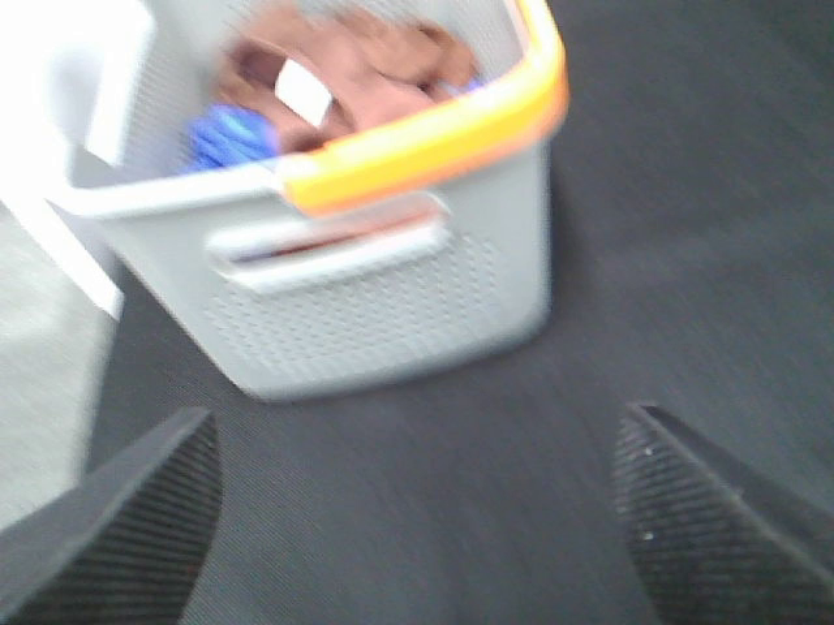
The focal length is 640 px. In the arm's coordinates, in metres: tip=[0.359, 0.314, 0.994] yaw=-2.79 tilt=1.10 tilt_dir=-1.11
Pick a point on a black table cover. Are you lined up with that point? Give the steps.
Black table cover: at (678, 195)
Going straight down, the gripper lands: below the image
Offset right in the image ≈ 0.160 m
Offset up in the image ≈ 0.323 m
Image right, in the arm's axes = (cos(yaw), sin(yaw)) = (cos(-2.79), sin(-2.79)) = (-0.939, -0.344)
Image up, in the arm's axes = (-sin(yaw), cos(yaw)) = (0.344, -0.939)
Move = offset right · image right + offset up · image up = 0.160 · (-0.939, -0.344) + 0.323 · (0.344, -0.939) = (-0.039, -0.358) m
Target = tip + move = (0.359, 0.314) + (-0.039, -0.358) = (0.320, -0.044) m
Length of the move = √((-0.039)² + (-0.358)²) = 0.360 m
Lined up (within 0.02 m)? 0.360 ≥ 0.02, so no
